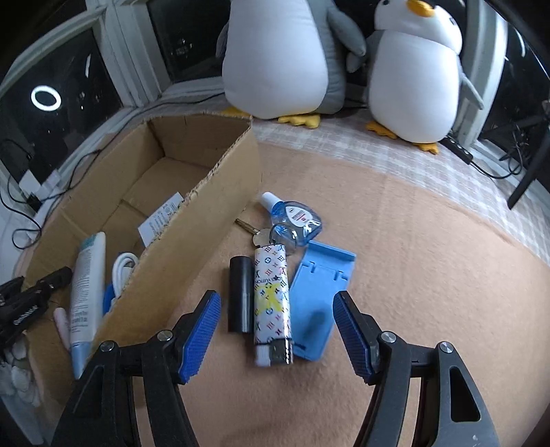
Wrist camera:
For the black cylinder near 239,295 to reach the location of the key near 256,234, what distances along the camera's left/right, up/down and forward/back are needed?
0.8 centimetres right, 3.9 centimetres up, 3.5 centimetres forward
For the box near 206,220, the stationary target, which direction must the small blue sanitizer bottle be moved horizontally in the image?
left
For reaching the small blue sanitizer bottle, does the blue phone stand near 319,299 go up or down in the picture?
up
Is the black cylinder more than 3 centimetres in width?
no
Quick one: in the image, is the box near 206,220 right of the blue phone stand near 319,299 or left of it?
left
